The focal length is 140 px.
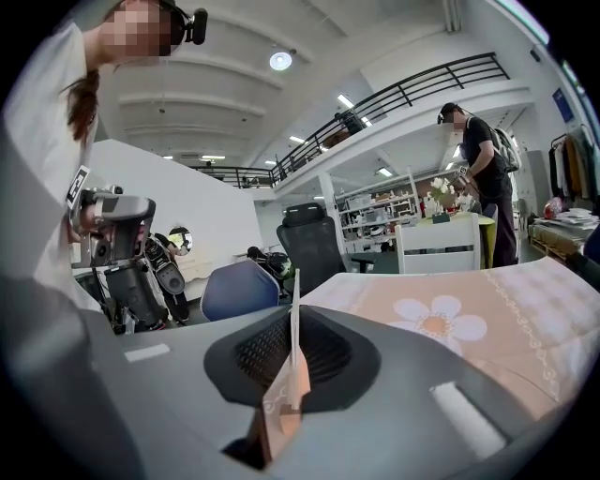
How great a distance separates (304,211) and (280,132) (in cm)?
536.0

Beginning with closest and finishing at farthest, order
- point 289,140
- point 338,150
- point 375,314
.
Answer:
point 375,314, point 338,150, point 289,140

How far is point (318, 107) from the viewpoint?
4.284m

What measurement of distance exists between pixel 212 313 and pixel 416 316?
87.8 centimetres

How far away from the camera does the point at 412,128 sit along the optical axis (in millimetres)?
1863

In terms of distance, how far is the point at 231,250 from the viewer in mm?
2713

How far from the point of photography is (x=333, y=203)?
11.977 feet

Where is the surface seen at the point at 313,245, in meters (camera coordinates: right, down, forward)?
(0.121, 0.064, 1.168)

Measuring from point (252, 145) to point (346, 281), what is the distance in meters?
7.633

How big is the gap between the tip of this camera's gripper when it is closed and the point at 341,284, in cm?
36.9

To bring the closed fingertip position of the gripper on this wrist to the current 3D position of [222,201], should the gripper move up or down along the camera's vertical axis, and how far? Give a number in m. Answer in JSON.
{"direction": "up", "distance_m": 0.831}

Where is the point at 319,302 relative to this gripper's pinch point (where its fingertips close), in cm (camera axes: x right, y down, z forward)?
(6.1, 12.0, 24.9)

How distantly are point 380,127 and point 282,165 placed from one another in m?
4.035

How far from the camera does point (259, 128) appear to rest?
207.29 inches

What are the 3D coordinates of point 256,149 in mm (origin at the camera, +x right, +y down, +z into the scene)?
(-2024, -4184, 5946)

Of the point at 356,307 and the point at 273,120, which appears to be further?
the point at 273,120

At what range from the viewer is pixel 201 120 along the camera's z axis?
3.876 meters

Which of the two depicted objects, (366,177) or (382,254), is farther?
(366,177)

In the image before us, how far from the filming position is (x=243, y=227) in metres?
3.001

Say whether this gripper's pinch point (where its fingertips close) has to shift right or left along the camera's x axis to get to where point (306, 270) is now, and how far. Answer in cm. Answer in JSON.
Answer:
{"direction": "right", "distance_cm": 6.4}

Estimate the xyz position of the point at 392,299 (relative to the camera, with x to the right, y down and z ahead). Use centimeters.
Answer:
(22.0, 14.6, 28.2)

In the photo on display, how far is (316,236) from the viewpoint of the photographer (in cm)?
118.9

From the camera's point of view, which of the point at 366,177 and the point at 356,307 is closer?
the point at 356,307

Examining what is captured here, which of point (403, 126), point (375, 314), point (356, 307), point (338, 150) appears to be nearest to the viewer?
point (375, 314)

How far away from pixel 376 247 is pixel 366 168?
8.634 ft

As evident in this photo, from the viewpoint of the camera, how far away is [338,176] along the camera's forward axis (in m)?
4.620

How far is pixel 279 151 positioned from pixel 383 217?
21.487 ft
